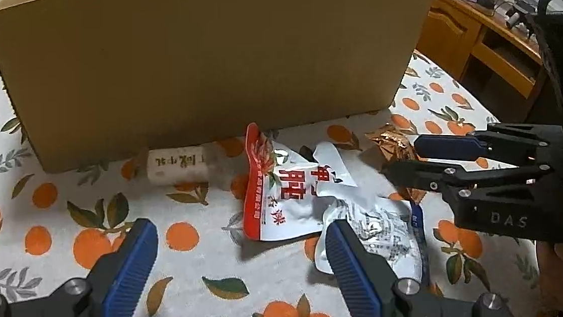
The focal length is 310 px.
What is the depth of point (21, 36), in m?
0.118
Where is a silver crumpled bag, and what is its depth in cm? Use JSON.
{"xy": [381, 237], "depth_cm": 16.2}
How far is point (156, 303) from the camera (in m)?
0.139
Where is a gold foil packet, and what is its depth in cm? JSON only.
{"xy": [391, 144], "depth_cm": 21.4}
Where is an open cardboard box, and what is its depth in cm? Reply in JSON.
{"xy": [205, 51], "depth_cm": 16.8}
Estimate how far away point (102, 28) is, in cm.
13.5
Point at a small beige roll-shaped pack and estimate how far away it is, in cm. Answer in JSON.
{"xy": [177, 164], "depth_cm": 19.2}
